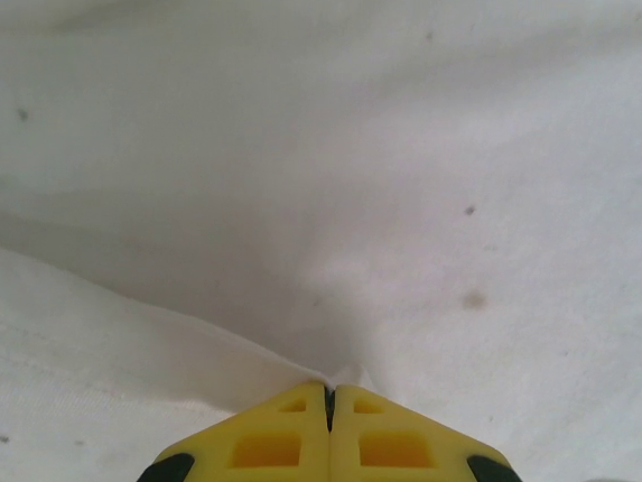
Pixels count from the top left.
In this image, the depth of the surface at 160,154 is roughly 10.2cm.
The scene depth at the surface at 606,444 is 15.8cm.
The camera is separated from the surface at 90,386 by 11.6cm.
The surface at 350,436 lies at roughly 6.9cm from the camera.
